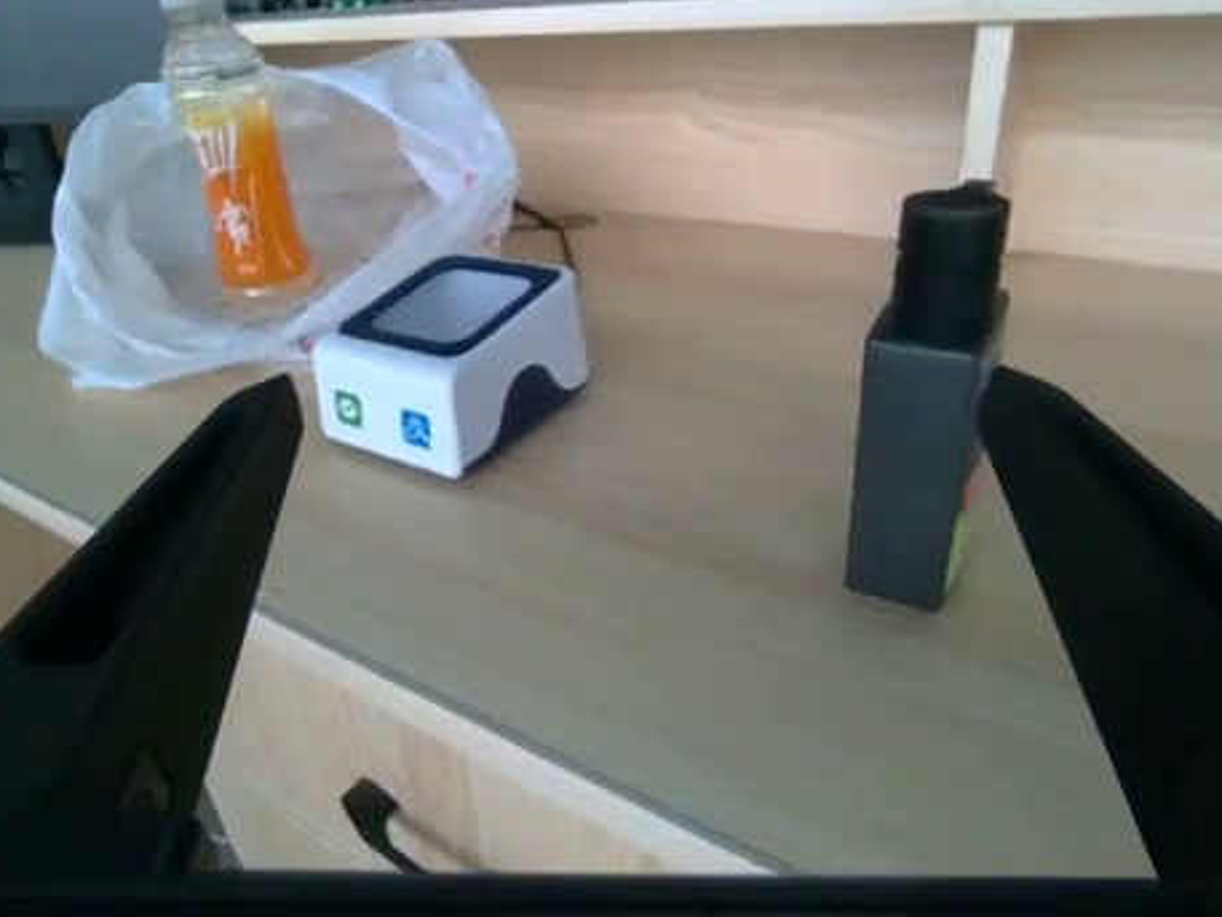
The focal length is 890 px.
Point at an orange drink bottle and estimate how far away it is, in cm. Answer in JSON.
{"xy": [228, 156], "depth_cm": 61.2}
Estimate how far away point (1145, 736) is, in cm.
8.7
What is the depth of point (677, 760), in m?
0.281
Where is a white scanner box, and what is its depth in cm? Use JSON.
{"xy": [450, 364], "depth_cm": 39.5}
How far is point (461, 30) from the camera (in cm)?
67.4
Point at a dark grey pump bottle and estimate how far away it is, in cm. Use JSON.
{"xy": [929, 397], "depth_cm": 26.9}
